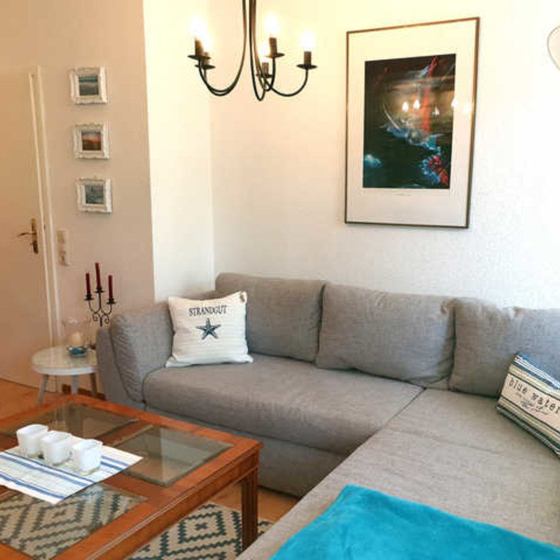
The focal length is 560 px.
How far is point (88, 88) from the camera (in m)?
3.121
